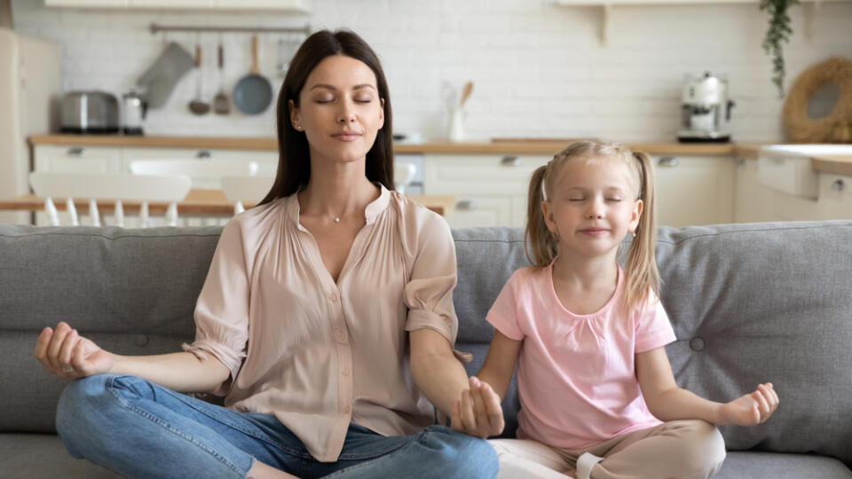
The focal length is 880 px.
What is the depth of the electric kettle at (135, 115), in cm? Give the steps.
Endpoints: (134, 90), (133, 135)
Actual span ≈ 24.5 cm
Span in pixels = √((134 − 133)² + (135 − 90)²) = 45 px
Distance from the camera = focal length × actual span / span in pixels = 880 × 24.5 / 45 = 479.1 cm
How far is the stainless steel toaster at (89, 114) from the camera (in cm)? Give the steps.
Endpoints: (59, 112), (119, 112)
Actual span ≈ 32.0 cm
Span in pixels = 119 − 59 = 60 px
Distance from the camera = focal length × actual span / span in pixels = 880 × 32.0 / 60 = 469.3 cm
